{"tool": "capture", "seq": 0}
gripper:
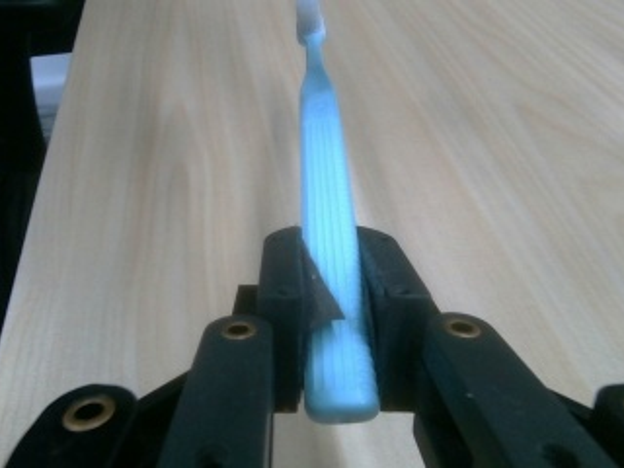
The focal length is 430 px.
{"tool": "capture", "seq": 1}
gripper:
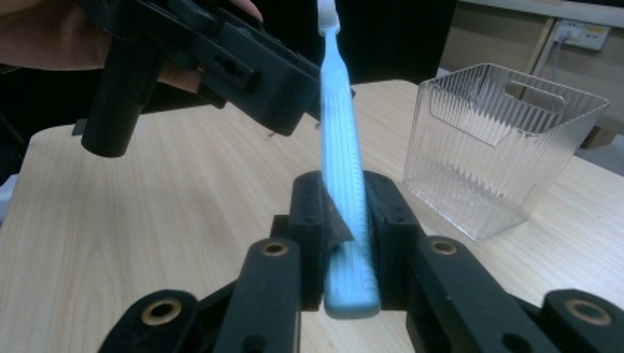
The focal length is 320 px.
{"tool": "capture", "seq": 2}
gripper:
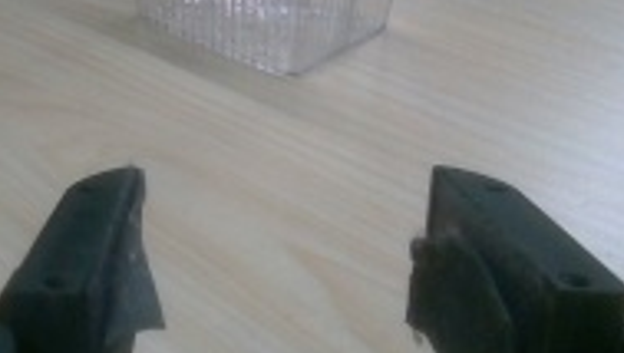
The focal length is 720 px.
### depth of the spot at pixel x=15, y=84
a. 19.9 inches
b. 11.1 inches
b. 11.1 inches

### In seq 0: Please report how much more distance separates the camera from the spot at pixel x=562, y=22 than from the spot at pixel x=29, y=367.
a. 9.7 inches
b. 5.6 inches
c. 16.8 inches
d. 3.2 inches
b. 5.6 inches

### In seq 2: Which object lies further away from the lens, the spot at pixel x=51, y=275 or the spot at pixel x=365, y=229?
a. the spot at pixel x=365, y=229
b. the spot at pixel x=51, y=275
a. the spot at pixel x=365, y=229

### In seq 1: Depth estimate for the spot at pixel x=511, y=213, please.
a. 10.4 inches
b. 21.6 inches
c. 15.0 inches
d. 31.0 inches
a. 10.4 inches

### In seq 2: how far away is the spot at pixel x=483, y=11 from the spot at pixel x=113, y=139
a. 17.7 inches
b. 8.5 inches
b. 8.5 inches

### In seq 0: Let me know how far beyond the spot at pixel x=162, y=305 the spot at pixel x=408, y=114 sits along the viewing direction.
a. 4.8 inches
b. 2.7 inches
b. 2.7 inches

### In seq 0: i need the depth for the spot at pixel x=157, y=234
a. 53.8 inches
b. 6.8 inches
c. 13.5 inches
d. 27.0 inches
b. 6.8 inches

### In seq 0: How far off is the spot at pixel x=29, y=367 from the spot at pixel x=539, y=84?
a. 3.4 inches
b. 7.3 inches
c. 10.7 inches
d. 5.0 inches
c. 10.7 inches

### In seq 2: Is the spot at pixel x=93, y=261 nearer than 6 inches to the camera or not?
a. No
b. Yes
b. Yes

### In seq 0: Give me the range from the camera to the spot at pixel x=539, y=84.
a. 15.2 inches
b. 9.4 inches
b. 9.4 inches

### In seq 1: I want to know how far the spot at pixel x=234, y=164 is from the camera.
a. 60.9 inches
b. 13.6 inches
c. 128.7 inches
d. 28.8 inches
b. 13.6 inches

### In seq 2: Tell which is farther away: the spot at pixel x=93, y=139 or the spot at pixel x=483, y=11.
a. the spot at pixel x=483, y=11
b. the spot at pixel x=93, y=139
a. the spot at pixel x=483, y=11

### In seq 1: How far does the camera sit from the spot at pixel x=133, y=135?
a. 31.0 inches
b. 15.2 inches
b. 15.2 inches

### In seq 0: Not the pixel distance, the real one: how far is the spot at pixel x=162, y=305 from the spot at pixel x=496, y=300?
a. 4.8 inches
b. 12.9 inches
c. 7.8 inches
a. 4.8 inches

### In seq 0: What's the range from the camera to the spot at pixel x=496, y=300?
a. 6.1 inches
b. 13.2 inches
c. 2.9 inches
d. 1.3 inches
a. 6.1 inches

